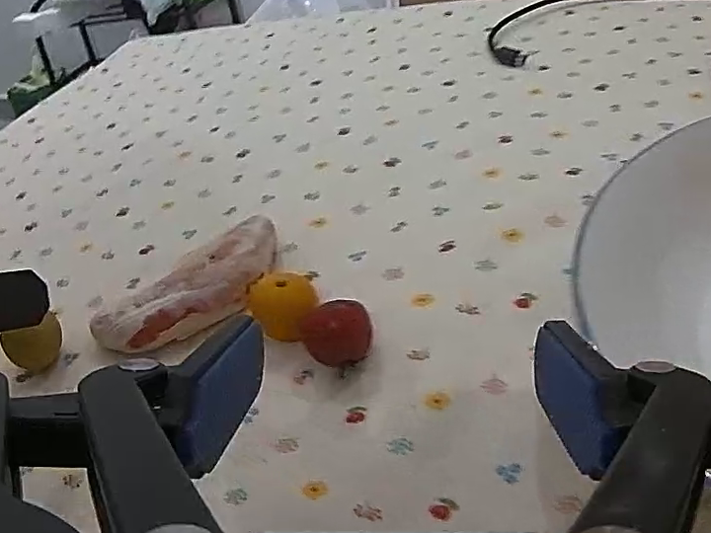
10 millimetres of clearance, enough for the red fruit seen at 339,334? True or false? False
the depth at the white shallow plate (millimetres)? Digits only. 240
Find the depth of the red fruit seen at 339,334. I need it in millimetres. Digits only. 238
